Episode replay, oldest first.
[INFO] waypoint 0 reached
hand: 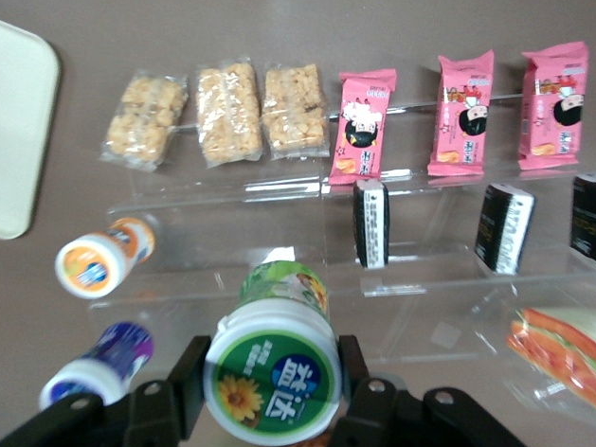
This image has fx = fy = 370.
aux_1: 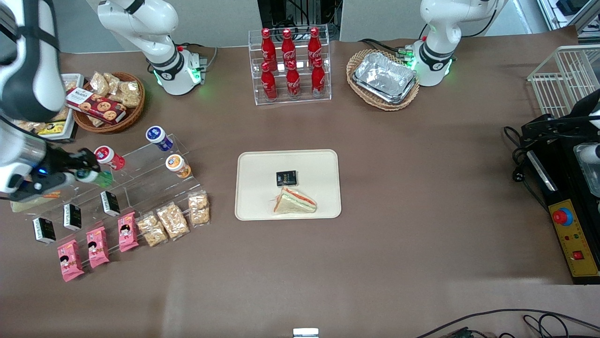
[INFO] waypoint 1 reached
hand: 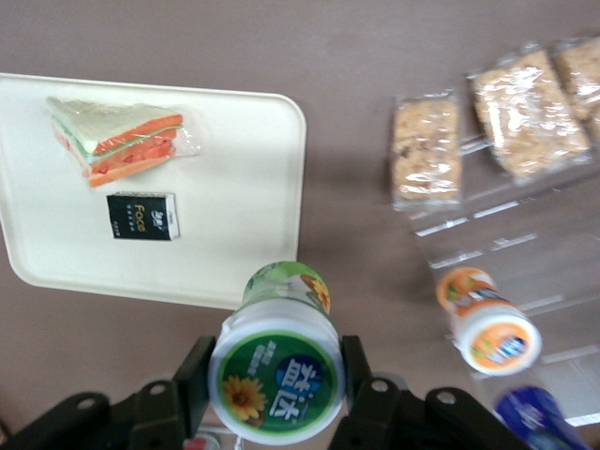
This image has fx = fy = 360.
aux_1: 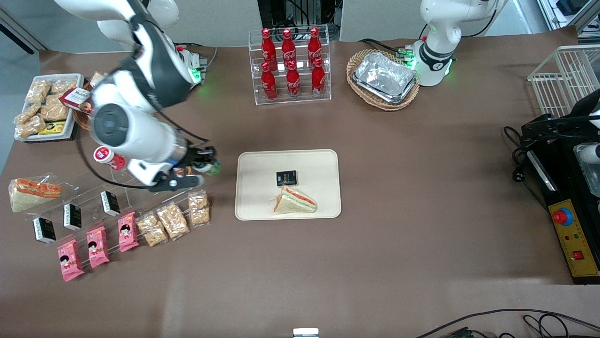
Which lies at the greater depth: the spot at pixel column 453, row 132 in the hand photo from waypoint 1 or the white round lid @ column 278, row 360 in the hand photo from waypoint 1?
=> spot at pixel column 453, row 132 in the hand photo from waypoint 1
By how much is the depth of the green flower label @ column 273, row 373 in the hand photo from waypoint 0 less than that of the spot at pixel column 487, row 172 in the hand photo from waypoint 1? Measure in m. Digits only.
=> 0.259
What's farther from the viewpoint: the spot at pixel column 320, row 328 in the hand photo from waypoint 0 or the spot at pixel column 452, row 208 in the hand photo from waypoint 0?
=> spot at pixel column 452, row 208 in the hand photo from waypoint 0
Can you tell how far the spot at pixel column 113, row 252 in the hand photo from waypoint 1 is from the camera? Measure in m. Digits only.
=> 0.467
